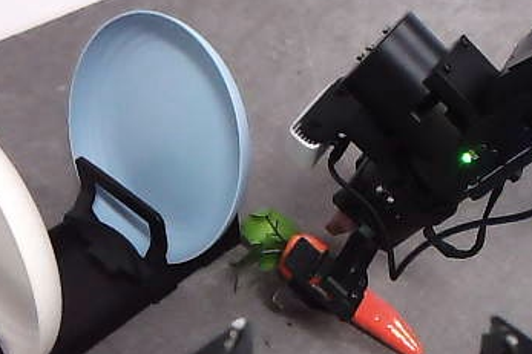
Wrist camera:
The gripper must shift which way to line up with the carrot at column 384, row 322, left or right? Return JSON. Answer: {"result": "right"}
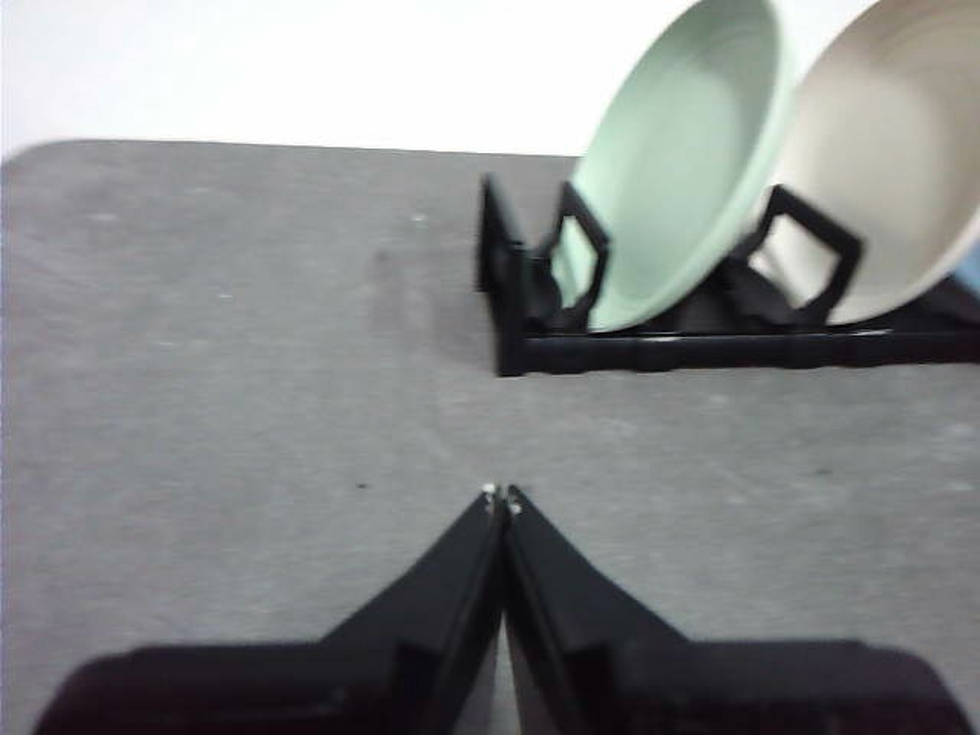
The gripper must shift which way to line up with the rack at column 735, row 345, left or right? Return JSON. Answer: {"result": "right"}
